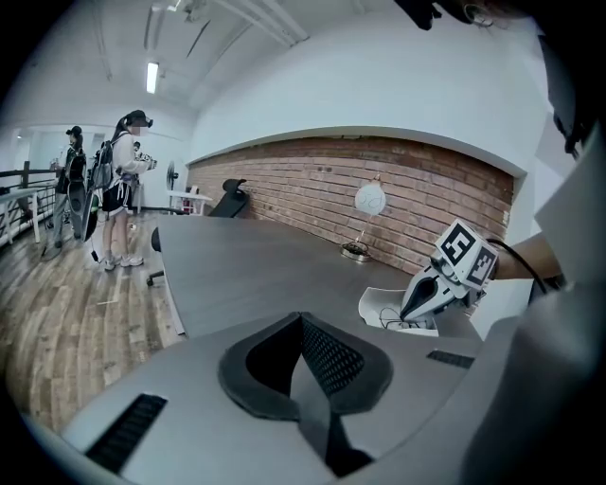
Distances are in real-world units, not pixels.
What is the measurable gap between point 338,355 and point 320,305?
20.2cm

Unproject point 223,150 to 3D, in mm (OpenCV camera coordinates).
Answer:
(-1020, -1246, 1552)

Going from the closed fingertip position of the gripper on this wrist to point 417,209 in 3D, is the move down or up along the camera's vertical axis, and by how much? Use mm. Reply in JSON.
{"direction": "up", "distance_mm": 227}

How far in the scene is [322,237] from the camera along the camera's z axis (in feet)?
3.046

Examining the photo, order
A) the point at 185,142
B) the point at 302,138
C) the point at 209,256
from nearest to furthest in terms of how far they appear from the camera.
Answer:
the point at 209,256 < the point at 302,138 < the point at 185,142

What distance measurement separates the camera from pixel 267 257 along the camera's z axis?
16.46 inches

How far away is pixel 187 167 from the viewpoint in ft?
10.037

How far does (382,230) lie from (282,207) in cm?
74.9

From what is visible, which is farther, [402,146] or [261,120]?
[261,120]

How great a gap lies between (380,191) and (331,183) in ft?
1.285

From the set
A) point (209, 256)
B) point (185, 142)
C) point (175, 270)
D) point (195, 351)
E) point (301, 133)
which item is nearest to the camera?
point (195, 351)

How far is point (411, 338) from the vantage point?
0.200 metres

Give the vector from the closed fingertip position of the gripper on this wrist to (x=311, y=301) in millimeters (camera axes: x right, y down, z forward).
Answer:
(13, 59, 157)

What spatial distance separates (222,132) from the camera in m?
1.549

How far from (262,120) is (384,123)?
105.9 centimetres

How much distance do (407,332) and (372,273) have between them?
12.46 inches

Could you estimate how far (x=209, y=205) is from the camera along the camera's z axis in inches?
81.60

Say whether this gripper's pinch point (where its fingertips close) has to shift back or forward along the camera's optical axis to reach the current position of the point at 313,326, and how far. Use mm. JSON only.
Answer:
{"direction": "back", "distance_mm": 22}

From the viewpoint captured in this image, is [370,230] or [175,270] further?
[370,230]

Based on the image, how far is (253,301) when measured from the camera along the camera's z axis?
0.731ft

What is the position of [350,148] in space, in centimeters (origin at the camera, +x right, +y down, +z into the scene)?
(30.6, -59.6, 76.1)

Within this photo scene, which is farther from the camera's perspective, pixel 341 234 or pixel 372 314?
pixel 341 234

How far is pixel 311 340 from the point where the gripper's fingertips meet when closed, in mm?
25

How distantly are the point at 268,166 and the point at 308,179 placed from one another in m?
0.495

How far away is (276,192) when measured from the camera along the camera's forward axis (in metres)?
1.150

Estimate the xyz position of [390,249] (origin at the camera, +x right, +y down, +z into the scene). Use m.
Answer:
(0.475, 0.028, 0.688)

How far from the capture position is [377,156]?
0.680 metres
